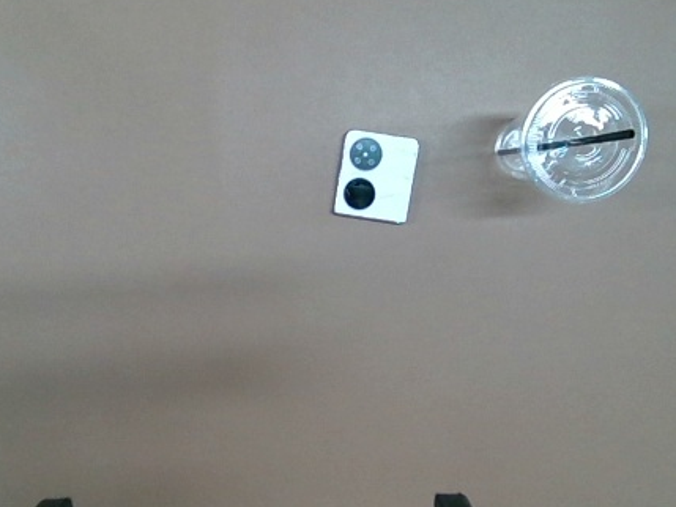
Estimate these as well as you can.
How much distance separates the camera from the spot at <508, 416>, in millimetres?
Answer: 675 mm
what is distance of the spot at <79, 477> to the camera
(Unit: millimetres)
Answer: 673 mm
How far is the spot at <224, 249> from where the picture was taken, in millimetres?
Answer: 644 mm
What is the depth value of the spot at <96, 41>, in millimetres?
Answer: 614 mm
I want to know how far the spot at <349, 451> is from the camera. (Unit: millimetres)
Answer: 676 mm
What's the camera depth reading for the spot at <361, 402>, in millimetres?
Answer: 669 mm
